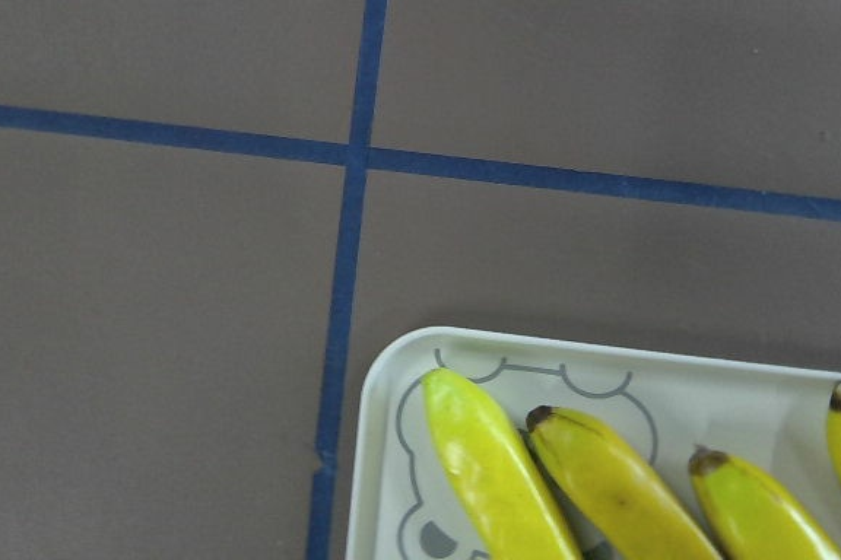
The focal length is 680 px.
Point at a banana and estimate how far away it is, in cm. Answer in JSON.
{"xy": [608, 480], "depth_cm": 26.8}
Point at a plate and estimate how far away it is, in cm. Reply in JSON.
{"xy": [672, 403], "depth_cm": 29.9}
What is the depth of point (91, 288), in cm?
30.7
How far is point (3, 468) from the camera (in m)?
0.303
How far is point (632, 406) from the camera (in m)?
0.300
